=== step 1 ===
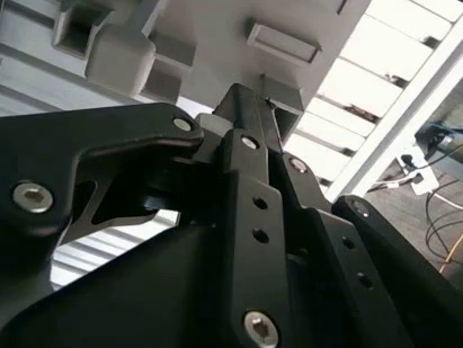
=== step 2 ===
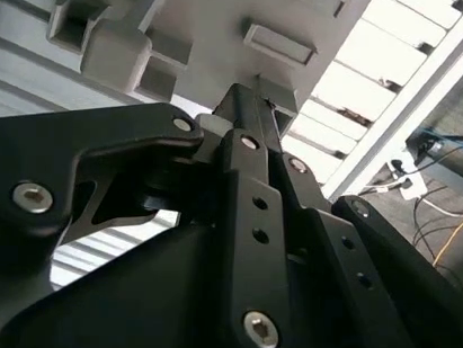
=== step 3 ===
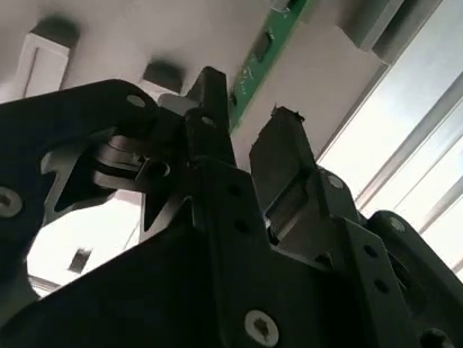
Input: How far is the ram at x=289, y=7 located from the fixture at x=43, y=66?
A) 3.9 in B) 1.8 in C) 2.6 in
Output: A
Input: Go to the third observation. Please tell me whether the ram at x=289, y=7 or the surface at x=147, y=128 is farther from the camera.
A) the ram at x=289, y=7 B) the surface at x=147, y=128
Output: A
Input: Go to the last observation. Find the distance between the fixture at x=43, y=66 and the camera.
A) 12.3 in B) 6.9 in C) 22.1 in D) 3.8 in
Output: B
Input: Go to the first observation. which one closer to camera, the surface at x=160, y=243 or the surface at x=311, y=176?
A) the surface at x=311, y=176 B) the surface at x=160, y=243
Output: B
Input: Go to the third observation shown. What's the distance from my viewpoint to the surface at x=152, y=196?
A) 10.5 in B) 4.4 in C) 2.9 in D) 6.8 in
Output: B
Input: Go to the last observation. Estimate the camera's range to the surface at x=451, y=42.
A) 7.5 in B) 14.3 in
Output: A
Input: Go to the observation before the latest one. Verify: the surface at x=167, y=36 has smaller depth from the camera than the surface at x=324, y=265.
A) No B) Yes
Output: A
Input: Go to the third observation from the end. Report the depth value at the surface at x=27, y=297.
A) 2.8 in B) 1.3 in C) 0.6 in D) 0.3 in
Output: A
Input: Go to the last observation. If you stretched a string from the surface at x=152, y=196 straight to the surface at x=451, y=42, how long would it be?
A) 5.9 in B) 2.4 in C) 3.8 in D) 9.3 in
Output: A
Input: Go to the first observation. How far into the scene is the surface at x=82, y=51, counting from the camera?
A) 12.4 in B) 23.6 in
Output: A
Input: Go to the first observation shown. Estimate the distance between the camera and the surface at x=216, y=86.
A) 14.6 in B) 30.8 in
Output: A
